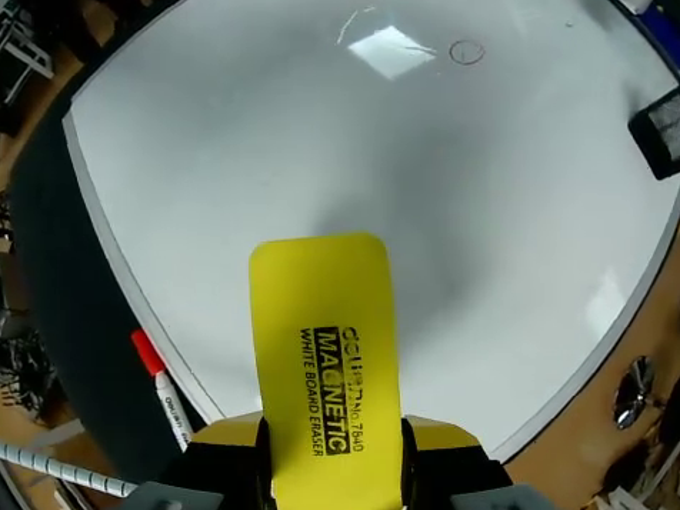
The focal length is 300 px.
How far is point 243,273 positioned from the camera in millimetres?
193

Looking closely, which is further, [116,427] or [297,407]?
[116,427]

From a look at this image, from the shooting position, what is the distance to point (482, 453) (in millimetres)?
67

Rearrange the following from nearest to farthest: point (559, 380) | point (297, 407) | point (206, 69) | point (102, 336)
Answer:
1. point (297, 407)
2. point (559, 380)
3. point (102, 336)
4. point (206, 69)

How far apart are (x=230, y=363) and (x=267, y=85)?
0.213 metres

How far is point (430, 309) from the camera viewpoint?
0.602 ft

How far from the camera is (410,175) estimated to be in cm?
19.4

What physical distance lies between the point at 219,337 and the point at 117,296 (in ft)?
0.347

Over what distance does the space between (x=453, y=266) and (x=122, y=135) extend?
12.16 inches

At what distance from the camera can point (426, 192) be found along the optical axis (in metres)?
0.192

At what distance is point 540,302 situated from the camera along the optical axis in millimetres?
179

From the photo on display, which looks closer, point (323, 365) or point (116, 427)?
point (323, 365)

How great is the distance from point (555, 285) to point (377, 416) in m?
0.176

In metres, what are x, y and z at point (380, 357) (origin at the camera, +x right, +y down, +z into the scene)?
(0.013, 0.033, 0.094)

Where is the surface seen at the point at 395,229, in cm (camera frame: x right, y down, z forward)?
(3.5, -1.7, 19.1)

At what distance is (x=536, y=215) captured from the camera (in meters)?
0.187

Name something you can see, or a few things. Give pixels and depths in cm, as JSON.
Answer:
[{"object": "eraser", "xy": [322, 346], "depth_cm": 9.4}, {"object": "marker", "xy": [165, 393], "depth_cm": 18.2}, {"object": "whiteboard", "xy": [472, 196], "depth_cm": 19.1}]

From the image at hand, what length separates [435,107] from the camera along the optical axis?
0.200 m
